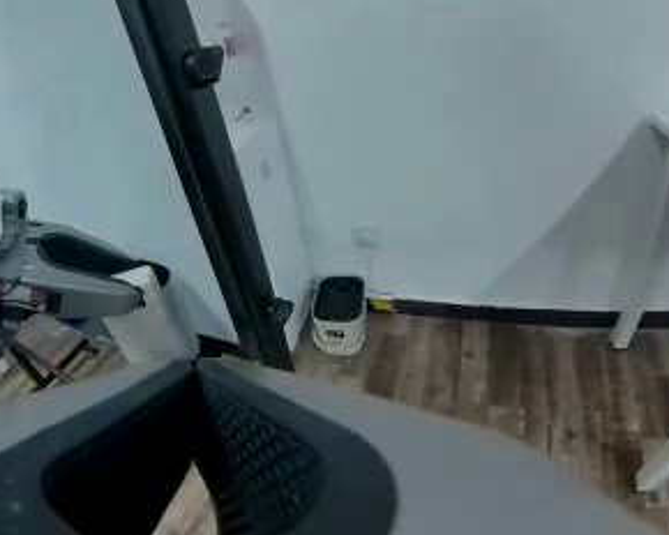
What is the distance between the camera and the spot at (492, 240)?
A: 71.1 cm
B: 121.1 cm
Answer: B: 121.1 cm
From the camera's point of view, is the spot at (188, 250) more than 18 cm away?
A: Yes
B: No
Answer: A: Yes
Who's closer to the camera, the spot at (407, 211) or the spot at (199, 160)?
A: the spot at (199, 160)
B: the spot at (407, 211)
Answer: A: the spot at (199, 160)
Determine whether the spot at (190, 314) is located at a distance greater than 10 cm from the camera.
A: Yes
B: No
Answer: A: Yes
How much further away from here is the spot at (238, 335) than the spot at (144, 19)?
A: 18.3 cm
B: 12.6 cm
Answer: A: 18.3 cm
